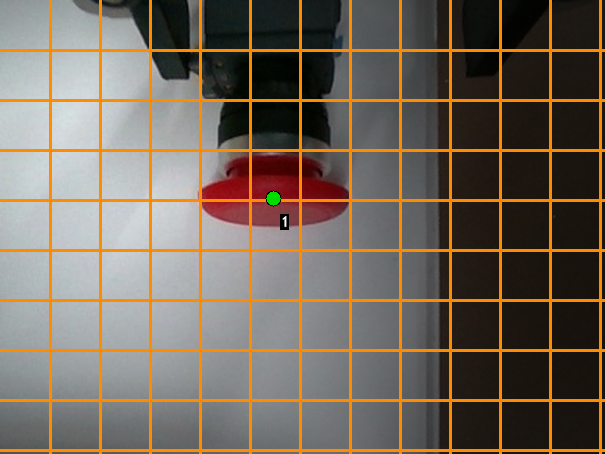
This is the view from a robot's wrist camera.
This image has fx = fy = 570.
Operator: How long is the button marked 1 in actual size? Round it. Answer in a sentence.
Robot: The longest side of the button marked 1 is approximately 4 cm.
